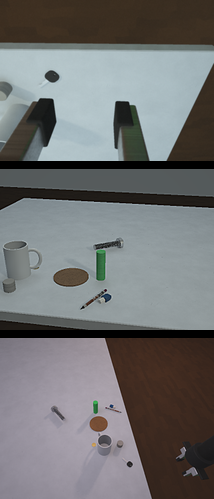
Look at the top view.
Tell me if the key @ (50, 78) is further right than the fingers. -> no
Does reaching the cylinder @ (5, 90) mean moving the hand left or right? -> left
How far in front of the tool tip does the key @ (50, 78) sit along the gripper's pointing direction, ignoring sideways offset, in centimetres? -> 21.0 cm
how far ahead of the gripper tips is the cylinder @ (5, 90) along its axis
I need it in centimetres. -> 19.1 cm
